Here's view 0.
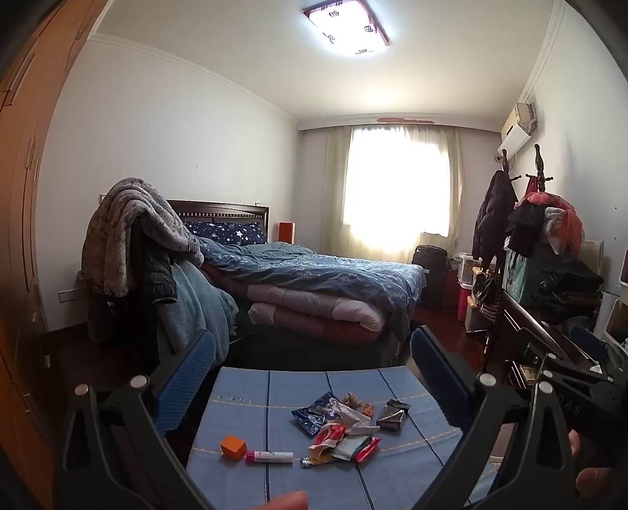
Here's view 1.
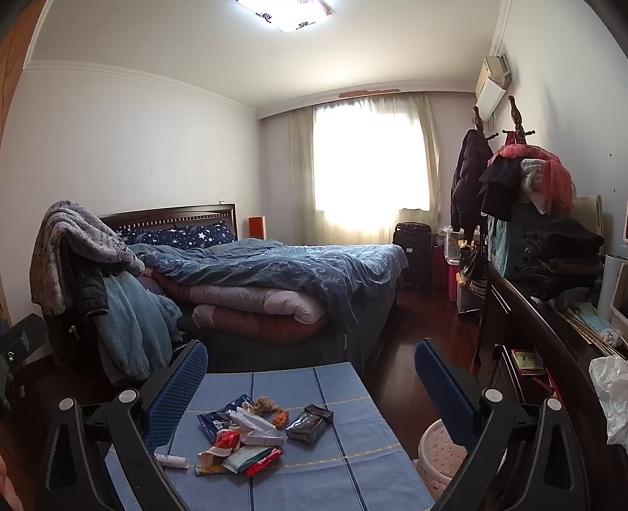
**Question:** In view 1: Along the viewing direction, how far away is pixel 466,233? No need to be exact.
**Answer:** Around 162 centimeters.

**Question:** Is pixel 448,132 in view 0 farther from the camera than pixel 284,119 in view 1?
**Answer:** Nope.

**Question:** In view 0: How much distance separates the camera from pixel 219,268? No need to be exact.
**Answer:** Around 116 centimeters.

